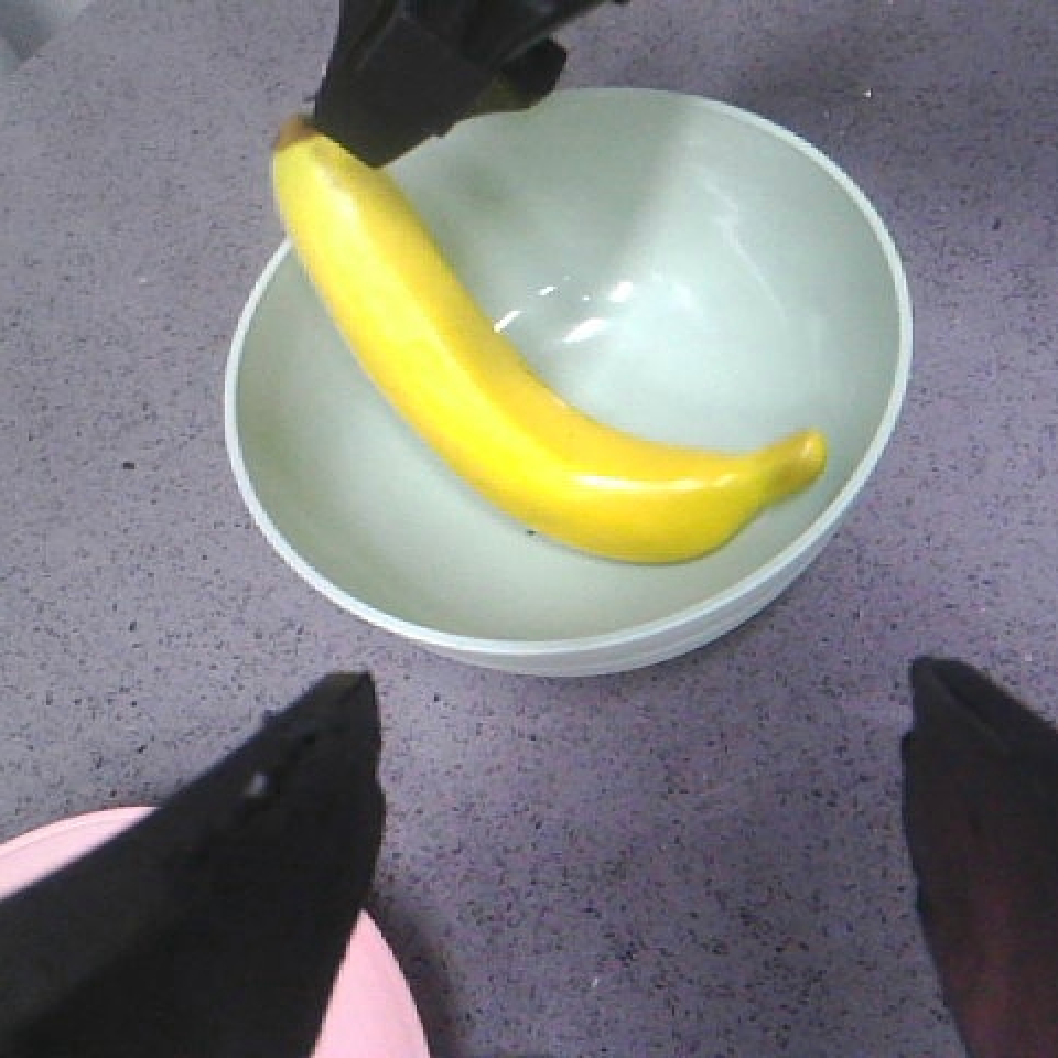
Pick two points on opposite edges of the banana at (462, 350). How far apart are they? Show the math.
Physical span ≈ 15.8 cm
Edges: (294, 248), (746, 523)
Apparent span = √((746 − 294)² + (523 − 248)²) = 529 px
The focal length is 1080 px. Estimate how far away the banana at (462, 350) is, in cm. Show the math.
Distance = focal length × physical span ÷ apparent span = 1080 × 15.8 ÷ 529 = 32.3 cm
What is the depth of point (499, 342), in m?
0.334
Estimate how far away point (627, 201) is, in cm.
38.1
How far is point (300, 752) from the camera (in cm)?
9.1
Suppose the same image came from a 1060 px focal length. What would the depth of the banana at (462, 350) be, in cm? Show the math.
Distance = focal length × physical span ÷ apparent span = 1060 × 15.8 ÷ 529 = 31.7 cm
